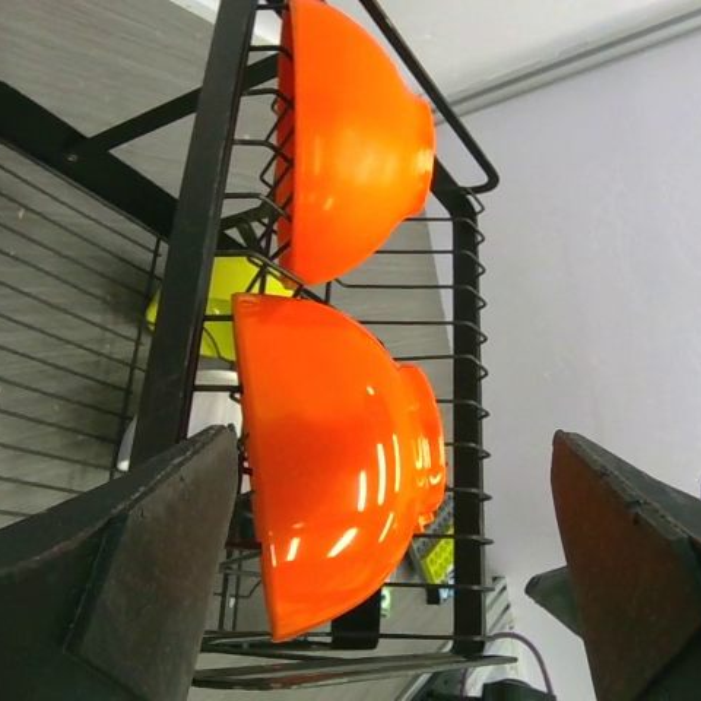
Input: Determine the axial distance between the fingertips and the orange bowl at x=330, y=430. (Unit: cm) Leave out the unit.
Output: 1.2
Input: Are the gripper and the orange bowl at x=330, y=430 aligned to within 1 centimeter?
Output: No.
